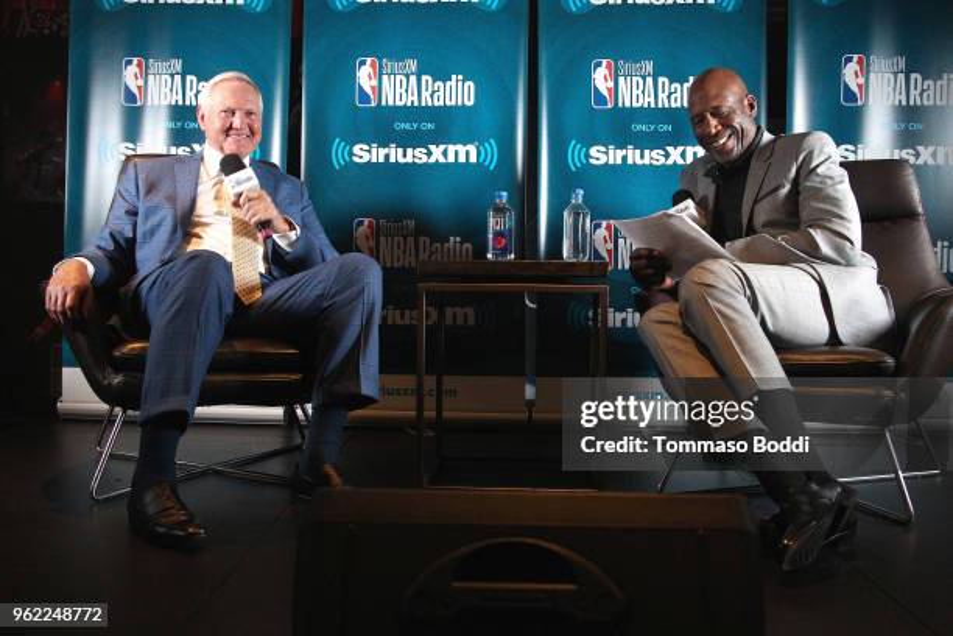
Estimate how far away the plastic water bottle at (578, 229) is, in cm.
318.2
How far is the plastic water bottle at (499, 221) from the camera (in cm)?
313.5
